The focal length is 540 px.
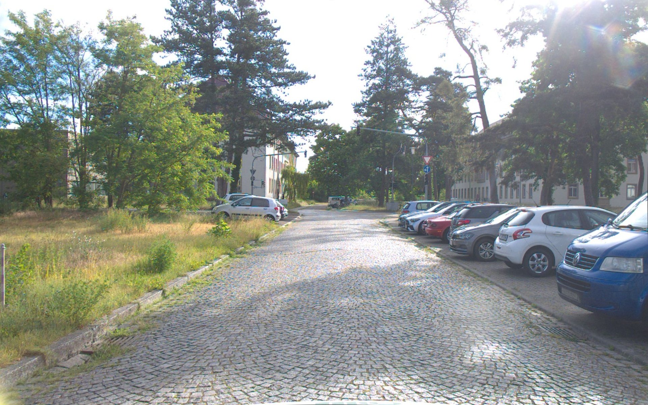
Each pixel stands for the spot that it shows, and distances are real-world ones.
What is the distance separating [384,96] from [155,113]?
154ft

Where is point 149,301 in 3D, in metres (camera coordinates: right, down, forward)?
(-2.64, 1.43, 7.98)

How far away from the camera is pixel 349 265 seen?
12.5 metres

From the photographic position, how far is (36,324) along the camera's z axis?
6065 millimetres

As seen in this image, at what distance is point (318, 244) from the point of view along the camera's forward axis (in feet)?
59.4

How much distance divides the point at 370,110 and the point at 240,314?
6582 centimetres

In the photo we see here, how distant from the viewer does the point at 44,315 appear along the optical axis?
634 cm

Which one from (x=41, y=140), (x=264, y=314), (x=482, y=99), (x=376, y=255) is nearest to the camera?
(x=264, y=314)

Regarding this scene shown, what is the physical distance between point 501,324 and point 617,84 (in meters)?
26.1

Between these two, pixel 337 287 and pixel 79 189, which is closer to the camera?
pixel 337 287

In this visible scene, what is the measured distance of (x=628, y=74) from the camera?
3101 cm

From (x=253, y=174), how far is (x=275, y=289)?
70095mm

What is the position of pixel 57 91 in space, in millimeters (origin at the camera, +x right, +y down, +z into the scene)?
(-15256, -5728, 30560)

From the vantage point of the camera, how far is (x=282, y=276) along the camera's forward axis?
11014mm

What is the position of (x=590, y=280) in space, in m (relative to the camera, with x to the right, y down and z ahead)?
(3.29, 0.98, 6.87)

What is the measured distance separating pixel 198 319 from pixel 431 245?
13.1m

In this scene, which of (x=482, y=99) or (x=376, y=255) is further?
(x=482, y=99)

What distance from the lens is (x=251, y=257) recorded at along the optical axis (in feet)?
47.2

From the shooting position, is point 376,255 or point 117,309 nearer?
point 117,309

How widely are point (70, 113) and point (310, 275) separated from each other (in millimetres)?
23436

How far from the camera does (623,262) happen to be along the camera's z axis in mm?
6675

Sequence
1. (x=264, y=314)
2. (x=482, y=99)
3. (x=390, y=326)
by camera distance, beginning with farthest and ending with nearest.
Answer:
(x=482, y=99)
(x=264, y=314)
(x=390, y=326)

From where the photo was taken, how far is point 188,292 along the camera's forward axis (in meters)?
9.40
